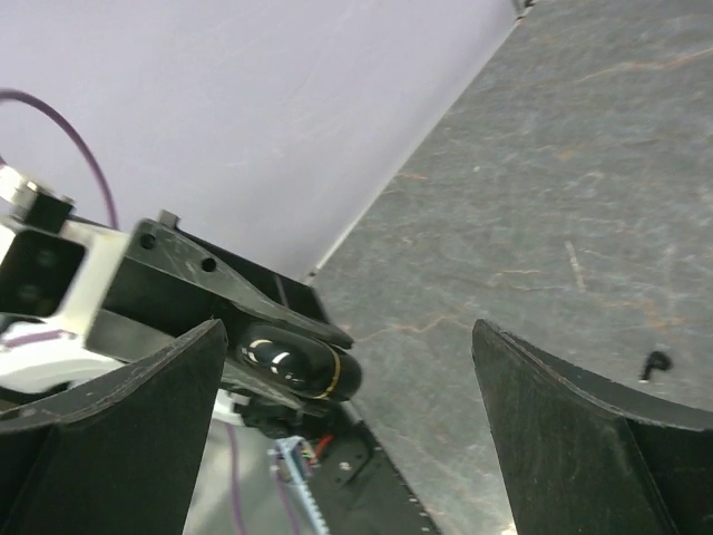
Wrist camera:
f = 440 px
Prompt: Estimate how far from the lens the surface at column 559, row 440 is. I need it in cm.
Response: 8.7 cm

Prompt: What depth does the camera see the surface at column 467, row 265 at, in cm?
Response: 58.2 cm

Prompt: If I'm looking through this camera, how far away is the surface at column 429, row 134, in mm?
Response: 765 mm

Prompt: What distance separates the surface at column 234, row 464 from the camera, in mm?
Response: 688 mm

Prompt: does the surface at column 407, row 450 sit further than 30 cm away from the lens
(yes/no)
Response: yes

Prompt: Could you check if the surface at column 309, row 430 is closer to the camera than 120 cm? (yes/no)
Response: yes

